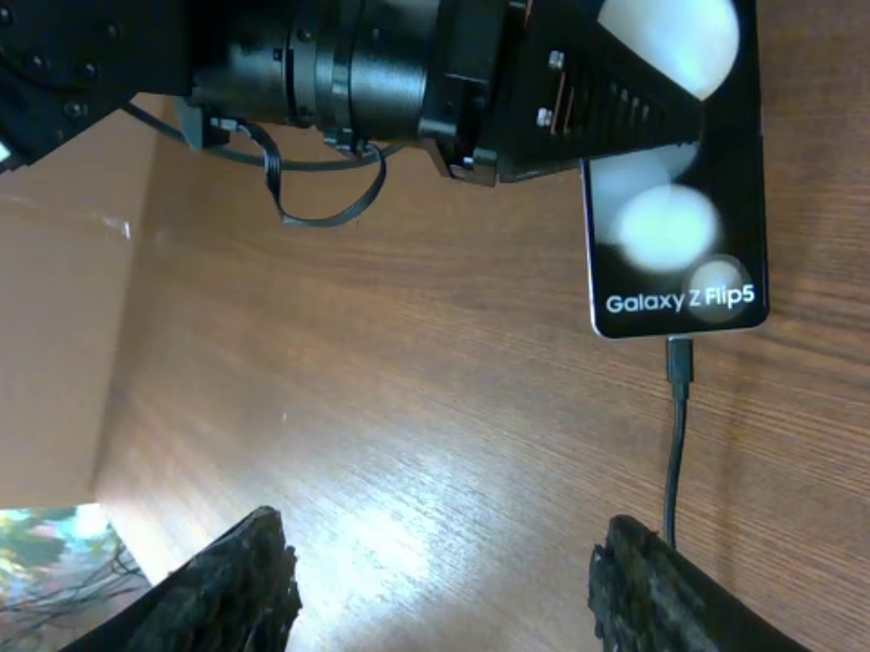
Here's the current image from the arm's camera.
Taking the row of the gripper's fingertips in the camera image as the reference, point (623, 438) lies above it.
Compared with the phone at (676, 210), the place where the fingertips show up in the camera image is lower.
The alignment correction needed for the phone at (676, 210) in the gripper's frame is 0.091 meters to the right and 0.015 meters up.
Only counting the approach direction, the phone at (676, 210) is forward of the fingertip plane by 0.162 meters.
